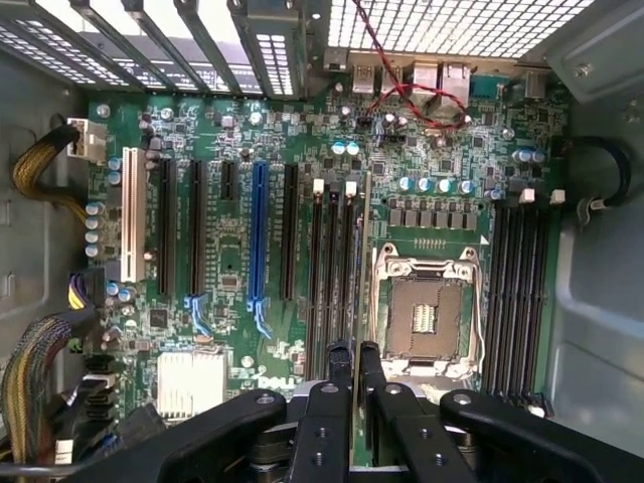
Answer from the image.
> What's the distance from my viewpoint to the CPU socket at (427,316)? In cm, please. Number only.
27.2
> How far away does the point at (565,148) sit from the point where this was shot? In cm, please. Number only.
26.1
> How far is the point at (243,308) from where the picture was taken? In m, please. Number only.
0.271
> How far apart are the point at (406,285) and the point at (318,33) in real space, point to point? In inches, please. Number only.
6.4
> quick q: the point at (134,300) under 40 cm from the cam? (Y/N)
Y
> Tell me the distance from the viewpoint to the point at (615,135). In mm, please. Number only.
225
